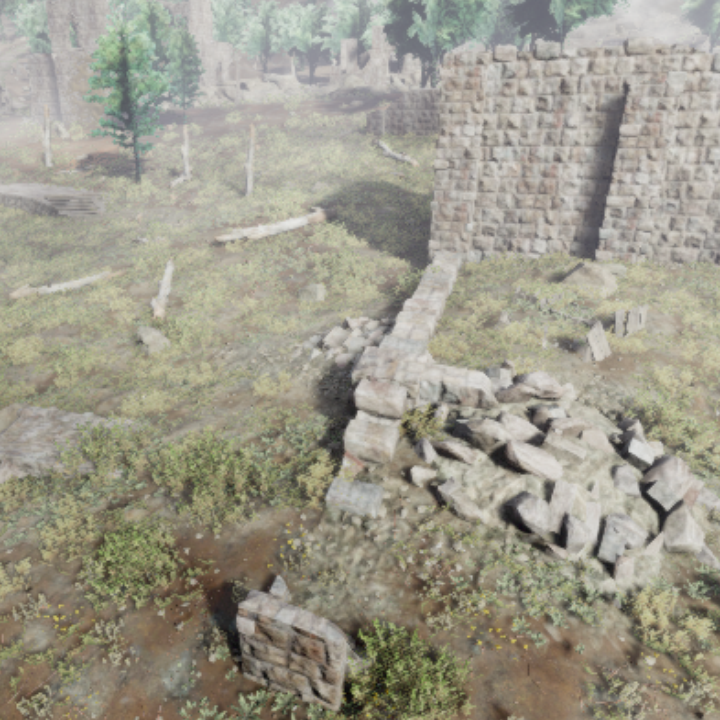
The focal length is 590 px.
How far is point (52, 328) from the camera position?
16971 mm

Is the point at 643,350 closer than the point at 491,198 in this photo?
Yes

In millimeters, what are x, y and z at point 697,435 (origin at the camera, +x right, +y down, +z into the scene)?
(6158, 1354, 11948)

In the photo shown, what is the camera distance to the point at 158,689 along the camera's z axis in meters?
7.31

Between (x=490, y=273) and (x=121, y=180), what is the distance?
2734cm

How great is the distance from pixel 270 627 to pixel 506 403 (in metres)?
6.23

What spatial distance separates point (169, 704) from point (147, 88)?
35.7 metres

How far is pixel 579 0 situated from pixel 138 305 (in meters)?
40.5

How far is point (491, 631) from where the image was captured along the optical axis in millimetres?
8329

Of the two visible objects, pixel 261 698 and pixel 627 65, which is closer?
pixel 261 698

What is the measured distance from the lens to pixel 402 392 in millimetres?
11058

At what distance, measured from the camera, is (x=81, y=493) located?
33.1 ft

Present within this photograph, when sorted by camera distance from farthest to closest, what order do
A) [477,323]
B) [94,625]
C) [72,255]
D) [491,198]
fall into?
[72,255]
[491,198]
[477,323]
[94,625]

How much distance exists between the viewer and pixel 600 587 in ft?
30.0

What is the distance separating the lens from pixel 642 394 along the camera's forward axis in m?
13.0

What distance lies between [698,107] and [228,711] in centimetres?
1843

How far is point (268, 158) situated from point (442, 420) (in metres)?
31.7

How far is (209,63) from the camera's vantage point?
237ft

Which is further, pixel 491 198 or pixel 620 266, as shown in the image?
pixel 491 198

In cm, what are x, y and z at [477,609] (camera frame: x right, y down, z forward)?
(155, 341, 854)

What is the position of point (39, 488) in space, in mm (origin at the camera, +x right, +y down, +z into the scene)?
(-6076, 2418, 10478)

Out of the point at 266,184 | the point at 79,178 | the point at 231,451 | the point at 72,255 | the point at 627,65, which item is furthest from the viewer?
the point at 79,178

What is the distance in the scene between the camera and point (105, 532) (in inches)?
370
